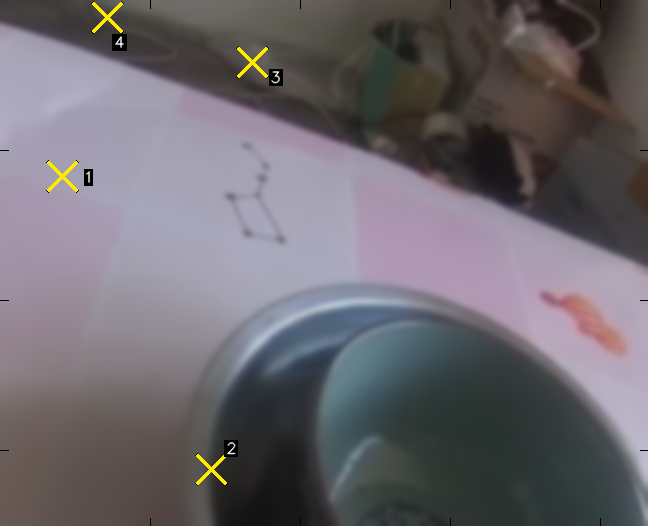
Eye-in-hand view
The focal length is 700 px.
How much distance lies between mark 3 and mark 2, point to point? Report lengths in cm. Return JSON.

{"estimate_cm": 150.1}

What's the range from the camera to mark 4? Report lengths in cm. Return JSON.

{"estimate_cm": 152.2}

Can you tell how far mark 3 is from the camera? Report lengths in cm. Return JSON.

{"estimate_cm": 155.5}

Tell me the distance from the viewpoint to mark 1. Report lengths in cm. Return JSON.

{"estimate_cm": 28.7}

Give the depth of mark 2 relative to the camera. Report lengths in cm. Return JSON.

{"estimate_cm": 14.8}

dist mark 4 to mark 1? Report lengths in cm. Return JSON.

{"estimate_cm": 140.4}

